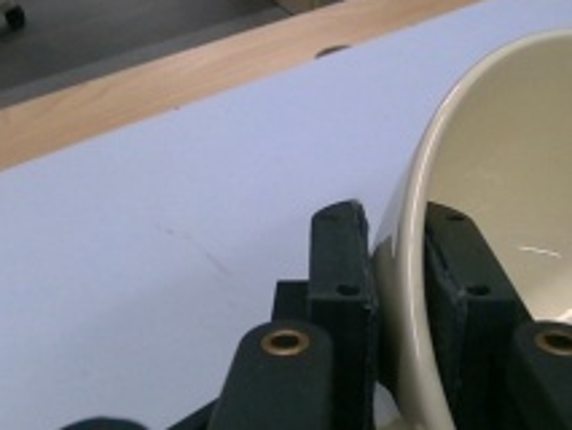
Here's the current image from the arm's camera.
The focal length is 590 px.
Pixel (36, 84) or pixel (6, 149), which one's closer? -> Pixel (6, 149)
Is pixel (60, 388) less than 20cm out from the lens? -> No
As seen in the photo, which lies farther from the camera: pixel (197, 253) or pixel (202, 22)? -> Pixel (202, 22)
